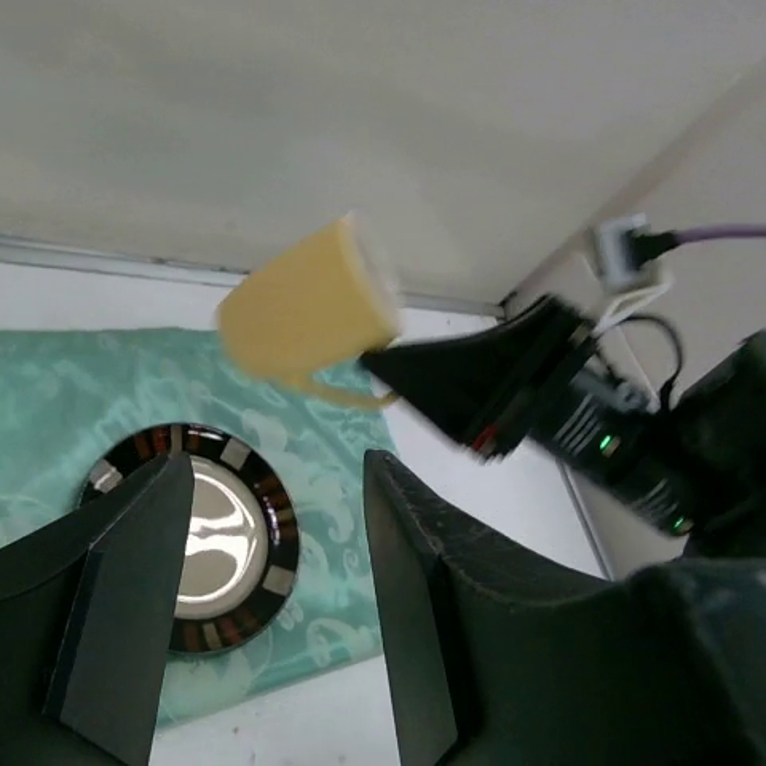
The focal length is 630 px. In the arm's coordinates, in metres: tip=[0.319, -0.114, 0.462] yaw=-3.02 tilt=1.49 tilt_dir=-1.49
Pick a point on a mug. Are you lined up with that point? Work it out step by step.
Mug: pixel (307, 304)
Going straight down, the gripper lands at: (33, 698)
Offset right in the picture: about 0.075 m
Offset up in the picture: about 0.179 m
Picture right, in the arm's axes = (cos(yaw), sin(yaw)) = (cos(-3.02), sin(-3.02)) = (-0.993, -0.121)
Picture up, in the arm's axes = (-sin(yaw), cos(yaw)) = (0.121, -0.993)
Move = offset right * picture right + offset up * picture up = 0.075 * (-0.993, -0.121) + 0.179 * (0.121, -0.993) = (-0.053, -0.187) m
Target = tip + move = (0.319, -0.114) + (-0.053, -0.187) = (0.266, -0.301) m
Length of the move = sqrt((-0.053)^2 + (-0.187)^2) = 0.194 m
Lined up (within 0.02 m)? 0.194 >= 0.02, so no
